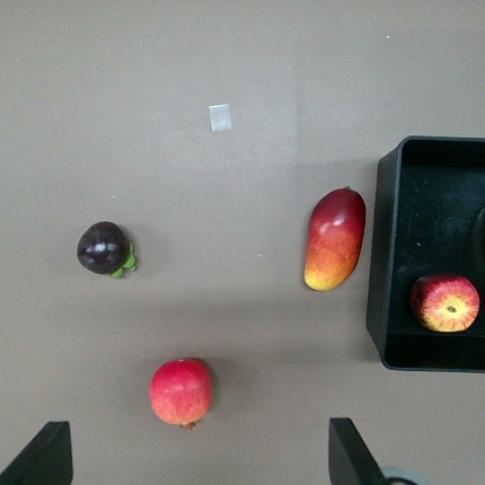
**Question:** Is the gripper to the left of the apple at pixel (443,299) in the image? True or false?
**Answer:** True

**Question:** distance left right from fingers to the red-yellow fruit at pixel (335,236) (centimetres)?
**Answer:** 12.6 centimeters to the right

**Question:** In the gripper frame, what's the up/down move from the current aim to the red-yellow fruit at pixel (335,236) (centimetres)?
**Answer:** 6.5 centimeters up

